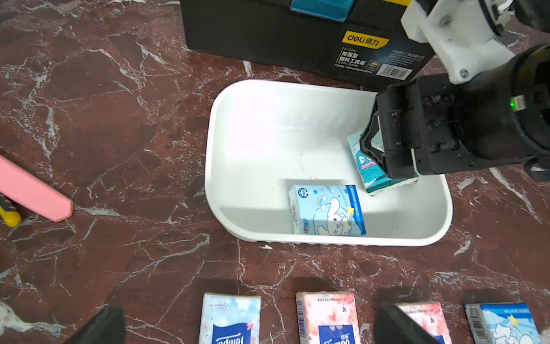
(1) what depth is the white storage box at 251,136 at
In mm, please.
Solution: 337
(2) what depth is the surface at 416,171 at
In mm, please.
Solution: 205
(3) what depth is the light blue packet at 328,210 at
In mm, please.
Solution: 287
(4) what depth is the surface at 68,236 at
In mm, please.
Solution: 250
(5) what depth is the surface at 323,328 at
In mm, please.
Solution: 245
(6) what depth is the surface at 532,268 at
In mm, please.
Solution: 353
